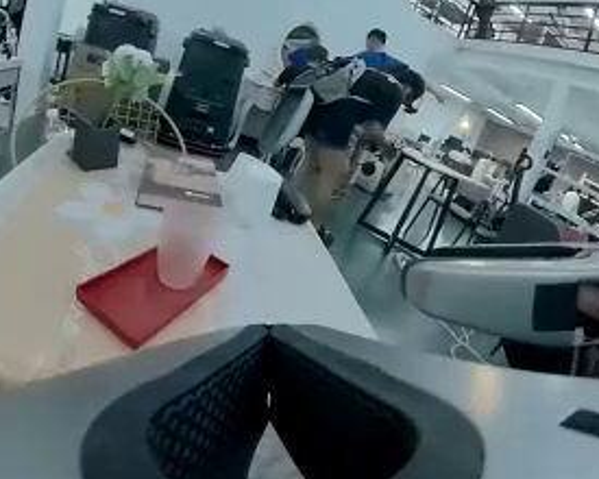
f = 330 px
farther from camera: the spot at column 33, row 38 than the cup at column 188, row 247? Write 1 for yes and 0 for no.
1
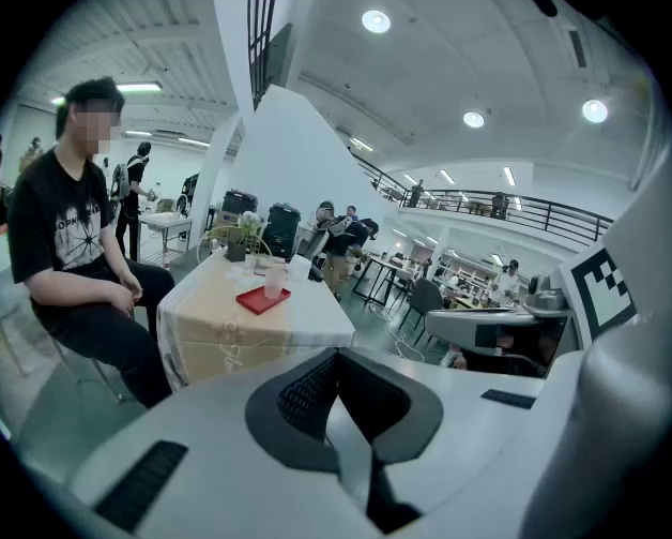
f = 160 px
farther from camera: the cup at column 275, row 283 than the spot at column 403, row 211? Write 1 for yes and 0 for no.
0
